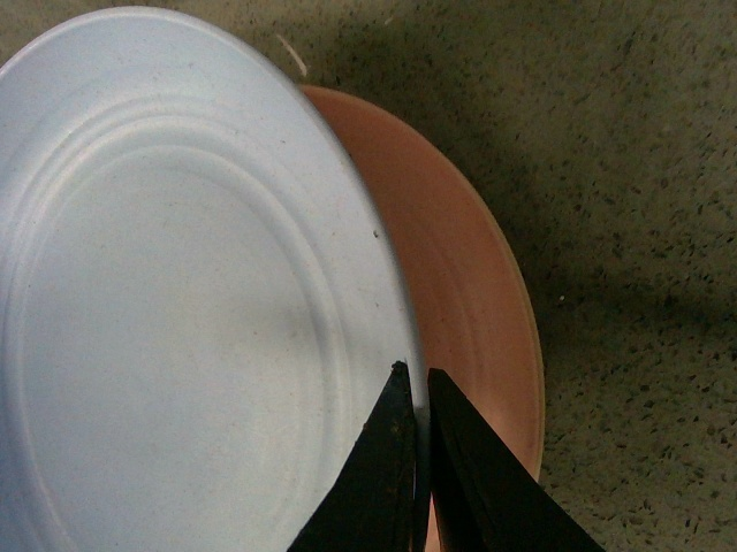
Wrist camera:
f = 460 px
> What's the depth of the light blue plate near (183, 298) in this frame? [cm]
14.0 centimetres
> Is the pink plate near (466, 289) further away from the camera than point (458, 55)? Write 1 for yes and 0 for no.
0
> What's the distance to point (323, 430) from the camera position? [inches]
4.8 inches
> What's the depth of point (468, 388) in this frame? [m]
0.143 metres
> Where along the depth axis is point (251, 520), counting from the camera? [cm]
12.9 centimetres
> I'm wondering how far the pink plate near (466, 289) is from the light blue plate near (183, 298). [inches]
3.4 inches
